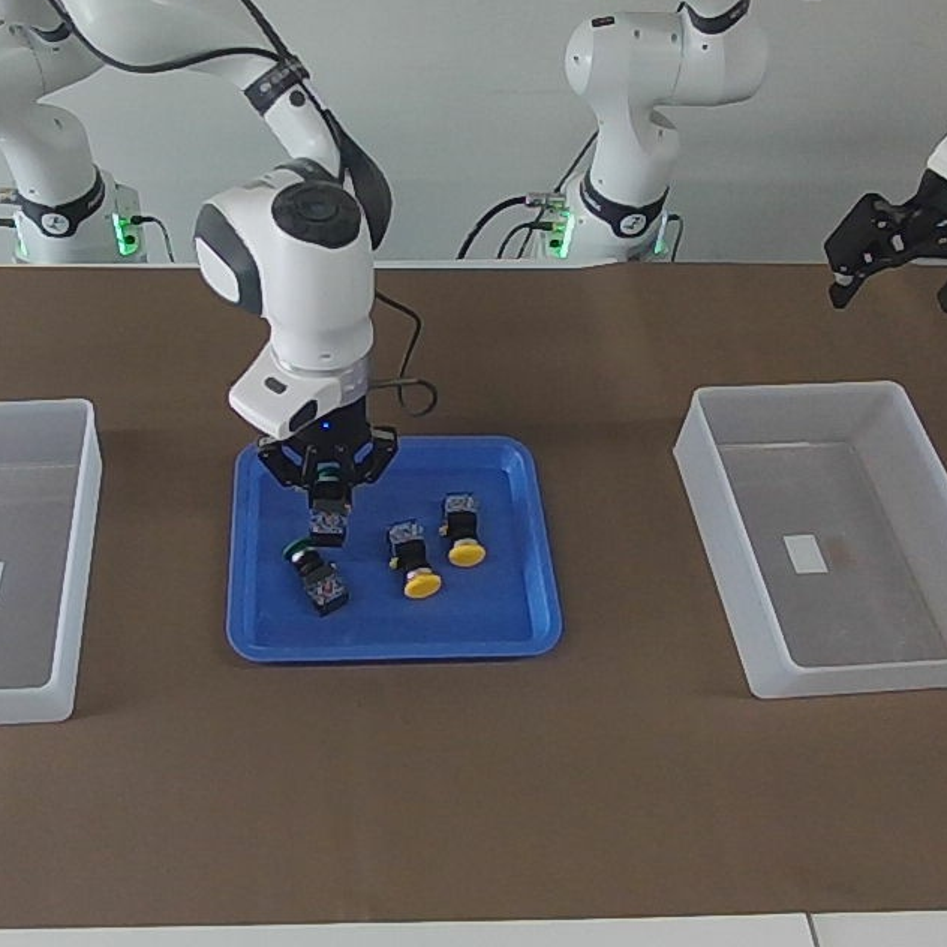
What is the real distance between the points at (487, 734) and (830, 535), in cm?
45.3
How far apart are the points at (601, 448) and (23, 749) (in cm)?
69.8
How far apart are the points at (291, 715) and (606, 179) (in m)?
0.85
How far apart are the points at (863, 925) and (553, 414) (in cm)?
58.3
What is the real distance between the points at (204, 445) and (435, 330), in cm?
33.4
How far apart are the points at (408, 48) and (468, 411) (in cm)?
89.4
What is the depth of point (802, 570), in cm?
98.2
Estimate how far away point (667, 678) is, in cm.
91.5
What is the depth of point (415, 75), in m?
1.72
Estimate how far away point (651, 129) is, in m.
1.21
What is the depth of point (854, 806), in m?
0.85
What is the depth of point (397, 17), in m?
1.62
